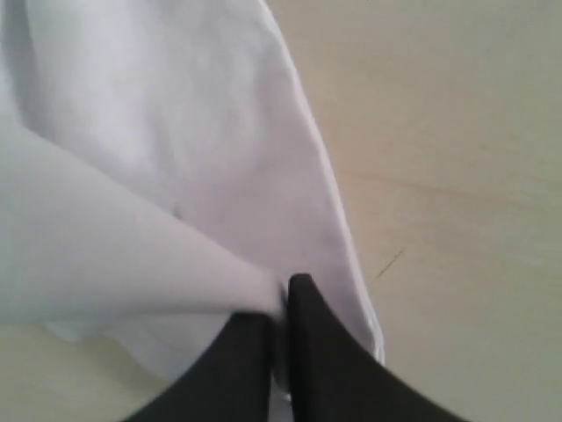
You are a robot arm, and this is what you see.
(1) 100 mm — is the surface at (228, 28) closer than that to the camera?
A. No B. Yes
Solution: A. No
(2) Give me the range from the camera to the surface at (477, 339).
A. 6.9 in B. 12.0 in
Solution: A. 6.9 in
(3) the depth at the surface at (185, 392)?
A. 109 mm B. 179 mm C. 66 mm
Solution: C. 66 mm
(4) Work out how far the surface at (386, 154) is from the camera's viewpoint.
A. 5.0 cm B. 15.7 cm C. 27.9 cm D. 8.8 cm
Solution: B. 15.7 cm
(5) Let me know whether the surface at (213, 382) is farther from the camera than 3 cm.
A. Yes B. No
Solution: A. Yes
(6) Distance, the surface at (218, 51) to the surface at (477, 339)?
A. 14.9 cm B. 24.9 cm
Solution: A. 14.9 cm
